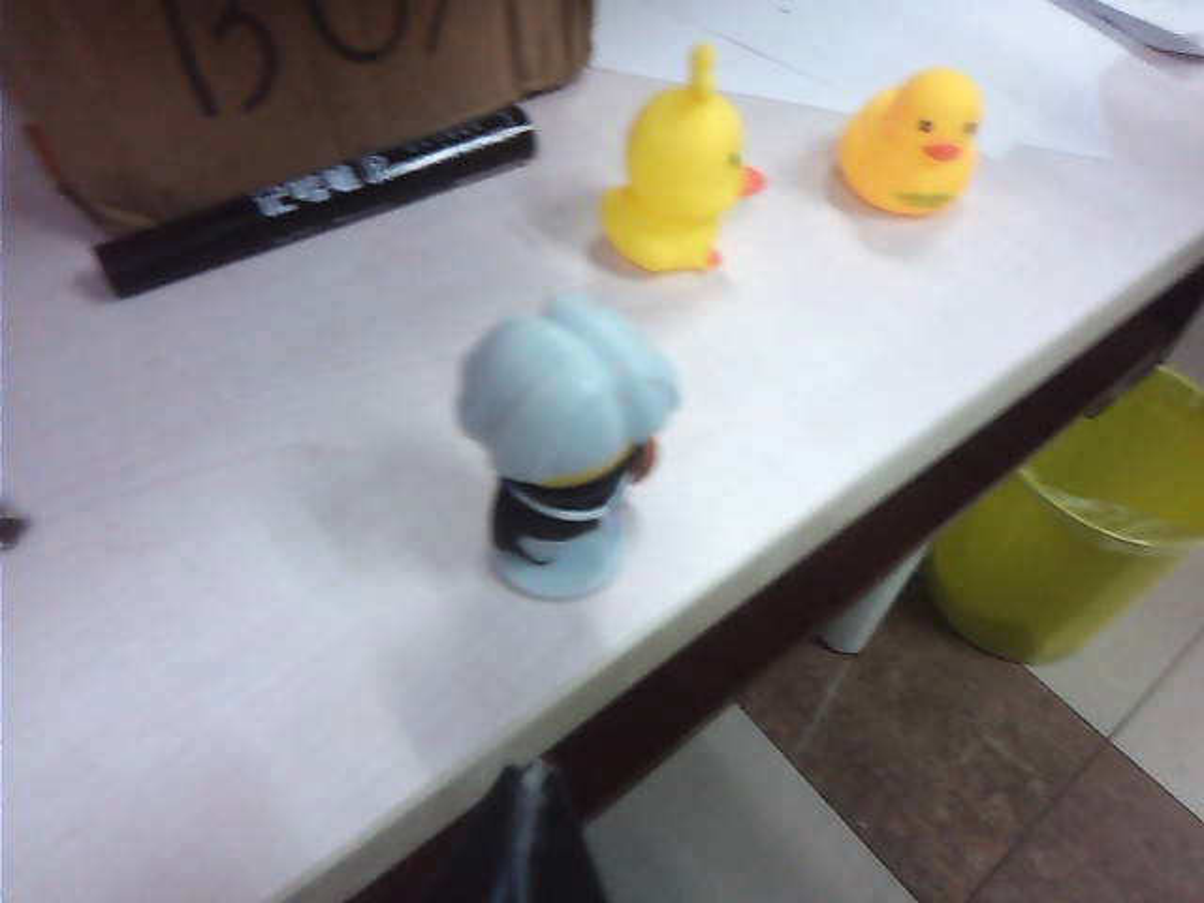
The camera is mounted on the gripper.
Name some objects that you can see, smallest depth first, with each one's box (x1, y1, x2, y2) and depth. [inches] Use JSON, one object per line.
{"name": "light blue figurine", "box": [459, 295, 679, 598], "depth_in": 5.7}
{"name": "yellow toy duck", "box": [600, 45, 764, 273], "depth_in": 9.3}
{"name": "brown cardboard box", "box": [0, 0, 593, 230], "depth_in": 9.4}
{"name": "black marker", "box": [94, 105, 534, 297], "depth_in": 10.0}
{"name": "yellow toy duck", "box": [837, 68, 982, 216], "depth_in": 10.8}
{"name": "white paper sheet", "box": [593, 0, 1125, 158], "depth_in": 14.3}

